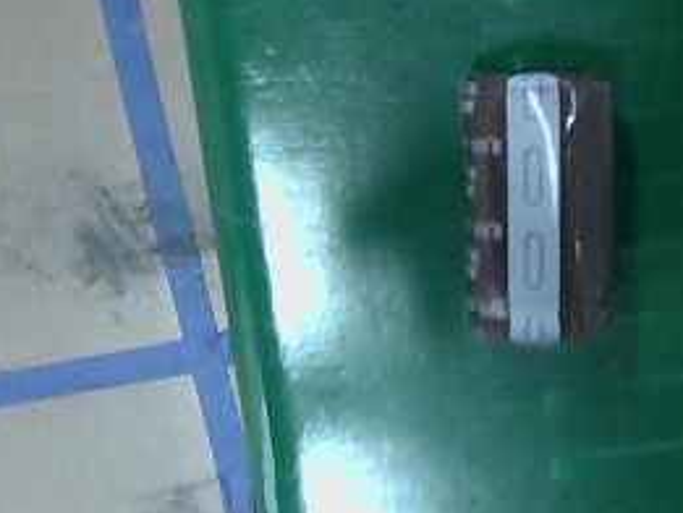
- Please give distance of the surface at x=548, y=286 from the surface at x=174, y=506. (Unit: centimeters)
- roughly 15.9 centimeters
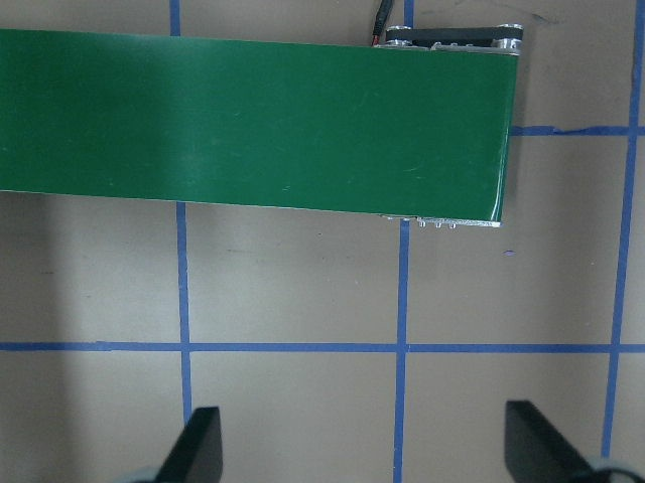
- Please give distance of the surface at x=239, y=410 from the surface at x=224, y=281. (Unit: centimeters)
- roughly 15.3 centimeters
